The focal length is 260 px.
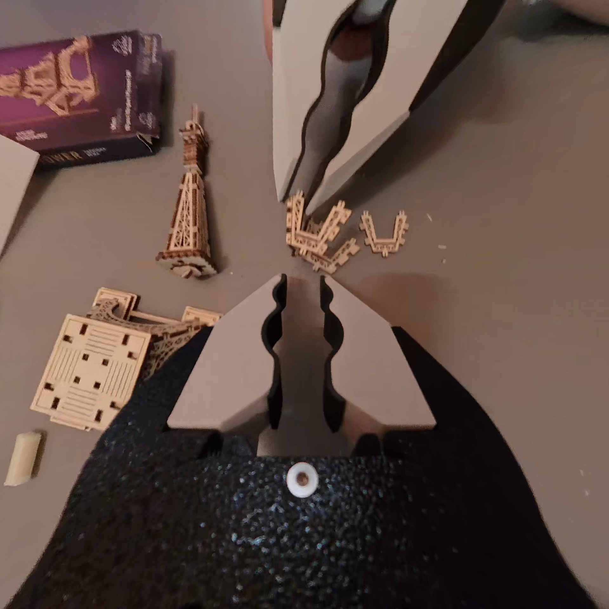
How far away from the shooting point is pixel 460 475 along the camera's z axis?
0.054 meters

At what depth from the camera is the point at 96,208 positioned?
0.587ft

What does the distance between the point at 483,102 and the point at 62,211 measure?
30.8 centimetres

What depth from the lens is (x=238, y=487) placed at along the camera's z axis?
4.9 centimetres

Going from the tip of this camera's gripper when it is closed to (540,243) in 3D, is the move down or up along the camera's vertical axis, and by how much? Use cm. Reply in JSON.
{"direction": "up", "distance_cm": 2.5}

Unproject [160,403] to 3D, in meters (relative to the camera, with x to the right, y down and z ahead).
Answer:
(-0.038, 0.026, 0.068)

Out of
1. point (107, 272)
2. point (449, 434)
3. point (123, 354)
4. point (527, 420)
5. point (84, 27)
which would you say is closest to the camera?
point (449, 434)

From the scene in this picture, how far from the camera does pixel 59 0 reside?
216mm

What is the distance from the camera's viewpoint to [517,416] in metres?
0.145

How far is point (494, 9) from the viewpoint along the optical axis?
9.9 centimetres

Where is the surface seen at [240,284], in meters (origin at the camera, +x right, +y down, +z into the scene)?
(-0.041, -0.013, 0.166)

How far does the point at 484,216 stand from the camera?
16.7 cm

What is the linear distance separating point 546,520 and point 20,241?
0.362 meters

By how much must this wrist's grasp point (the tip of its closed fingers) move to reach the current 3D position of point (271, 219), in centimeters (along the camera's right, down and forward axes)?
(-2.2, -4.3, 2.0)

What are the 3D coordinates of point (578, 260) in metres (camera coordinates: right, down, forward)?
(0.171, -0.027, 0.159)

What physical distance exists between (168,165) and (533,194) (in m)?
0.251

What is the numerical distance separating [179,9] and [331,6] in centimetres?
20.8

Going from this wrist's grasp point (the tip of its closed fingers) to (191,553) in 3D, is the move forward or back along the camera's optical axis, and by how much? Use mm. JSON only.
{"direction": "back", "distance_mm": 112}

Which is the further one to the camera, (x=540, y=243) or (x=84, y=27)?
(x=84, y=27)

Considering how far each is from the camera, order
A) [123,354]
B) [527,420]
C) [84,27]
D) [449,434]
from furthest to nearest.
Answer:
[84,27] → [527,420] → [123,354] → [449,434]

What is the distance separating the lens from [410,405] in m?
0.069

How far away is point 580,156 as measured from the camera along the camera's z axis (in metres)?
0.172

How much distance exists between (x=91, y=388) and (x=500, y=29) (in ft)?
1.176

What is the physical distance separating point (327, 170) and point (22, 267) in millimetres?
212

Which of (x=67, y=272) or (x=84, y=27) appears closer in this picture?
(x=67, y=272)

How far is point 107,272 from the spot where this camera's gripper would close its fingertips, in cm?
13.3

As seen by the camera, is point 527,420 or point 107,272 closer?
point 527,420
